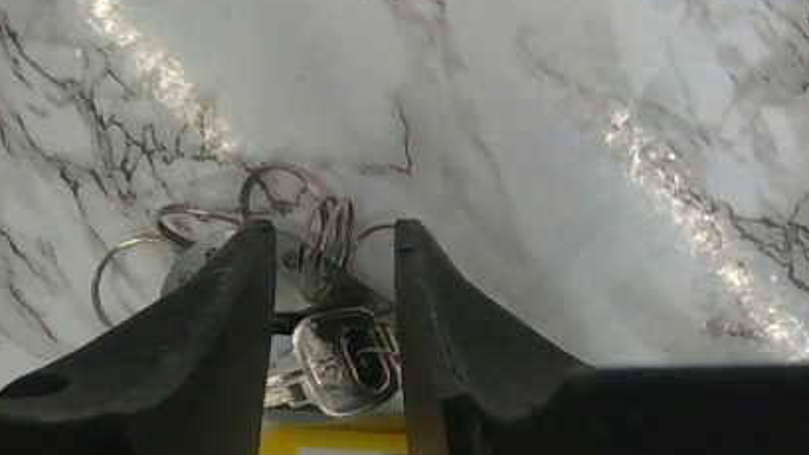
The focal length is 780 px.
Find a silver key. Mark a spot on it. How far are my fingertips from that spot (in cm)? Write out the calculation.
Where the fingertips would meet: at (331, 237), depth ≈ 14.9 cm
Silver key: at (343, 368), depth ≈ 17.0 cm
Ahead = object depth − fingertip depth = 17.0 − 14.9 = 2.1 cm
Right of the fingertips ≈ 0.2 cm
Down from the fingertips ≈ 3.2 cm
Distance = √(ahead² + right² + down²) = √(2.1² + 0.2² + 3.2²) = 3.8 cm
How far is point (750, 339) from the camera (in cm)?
17.2
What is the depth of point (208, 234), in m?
0.179
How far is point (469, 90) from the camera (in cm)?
16.8
